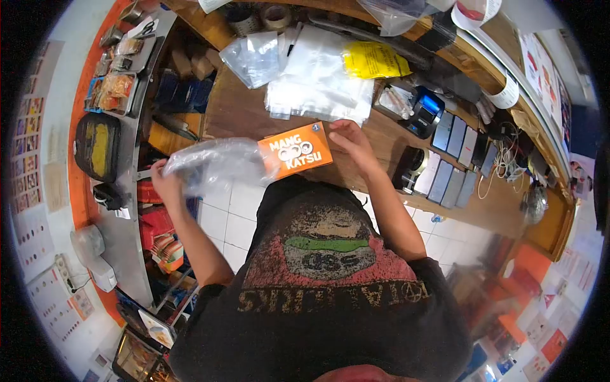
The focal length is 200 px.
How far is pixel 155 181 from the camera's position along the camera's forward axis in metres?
0.378

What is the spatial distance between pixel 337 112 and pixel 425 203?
18.57 inches

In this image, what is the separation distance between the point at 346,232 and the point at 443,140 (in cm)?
58.9

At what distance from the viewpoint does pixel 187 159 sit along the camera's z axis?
398 millimetres

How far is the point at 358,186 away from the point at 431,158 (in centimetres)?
30.4

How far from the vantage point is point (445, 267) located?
1.795m

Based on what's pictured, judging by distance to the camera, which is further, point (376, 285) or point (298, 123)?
point (298, 123)

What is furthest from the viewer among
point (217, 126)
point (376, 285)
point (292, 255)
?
point (217, 126)

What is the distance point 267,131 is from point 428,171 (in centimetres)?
59.1

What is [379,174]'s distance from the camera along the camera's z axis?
39.5cm

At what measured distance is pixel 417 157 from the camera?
1.793ft

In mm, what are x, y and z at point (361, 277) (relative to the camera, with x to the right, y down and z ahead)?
(64, 112, 218)

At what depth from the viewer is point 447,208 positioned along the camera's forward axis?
0.664 meters

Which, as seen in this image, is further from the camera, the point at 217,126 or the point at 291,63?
the point at 217,126

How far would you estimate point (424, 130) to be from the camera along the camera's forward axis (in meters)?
0.557

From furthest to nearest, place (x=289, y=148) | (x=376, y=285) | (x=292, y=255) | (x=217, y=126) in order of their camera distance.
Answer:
(x=217, y=126) > (x=289, y=148) > (x=292, y=255) > (x=376, y=285)

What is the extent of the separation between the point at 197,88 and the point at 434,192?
1.514 m

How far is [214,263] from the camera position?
38.0cm

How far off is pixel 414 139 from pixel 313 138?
0.369 meters

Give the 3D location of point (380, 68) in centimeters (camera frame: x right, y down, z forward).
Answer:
(21.8, -36.0, 49.5)

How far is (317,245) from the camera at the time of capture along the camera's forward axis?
0.273 meters

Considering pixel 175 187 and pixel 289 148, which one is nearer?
pixel 175 187

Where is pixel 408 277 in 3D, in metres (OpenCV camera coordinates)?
(0.132, 0.123, 0.218)
